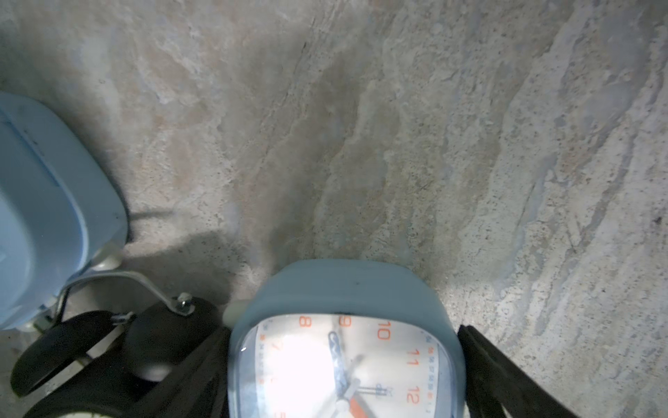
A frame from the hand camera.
How far does the camera sit from the alarm clock near (343, 347)? Round it. Answer: About 8 cm.
